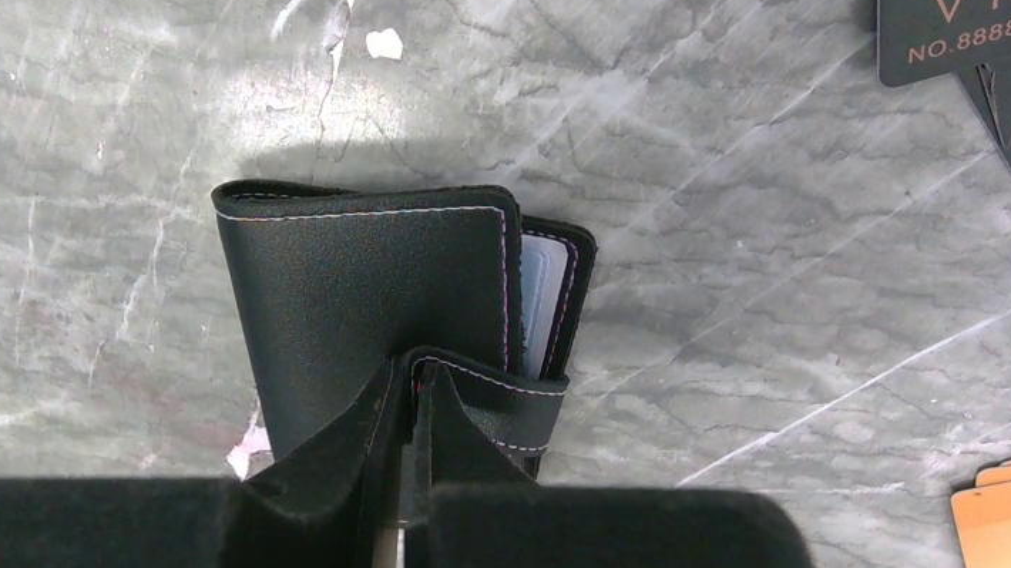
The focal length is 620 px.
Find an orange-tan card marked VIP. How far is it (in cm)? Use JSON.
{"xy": [990, 507], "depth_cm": 16.6}
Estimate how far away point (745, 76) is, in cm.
11.4
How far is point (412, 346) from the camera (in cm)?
14.5
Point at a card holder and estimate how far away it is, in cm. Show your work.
Position in the image: (378, 276)
Opposite edges: (240, 314), (574, 333)
Size in pixels = sqrt((574 - 240)^2 + (333 - 314)^2) = 335 px
Real size: about 7.9 cm
Distance from the camera = focal length * real size / size in pixels = 620 * 7.9 / 335 = 14.6 cm
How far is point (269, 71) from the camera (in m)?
0.12
